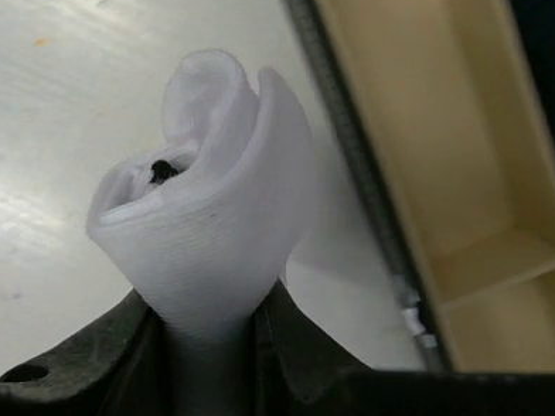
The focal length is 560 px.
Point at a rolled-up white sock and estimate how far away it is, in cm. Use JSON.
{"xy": [203, 239], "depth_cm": 9.8}
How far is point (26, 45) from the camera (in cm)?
24.4
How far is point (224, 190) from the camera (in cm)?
9.8
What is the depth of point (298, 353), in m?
0.083
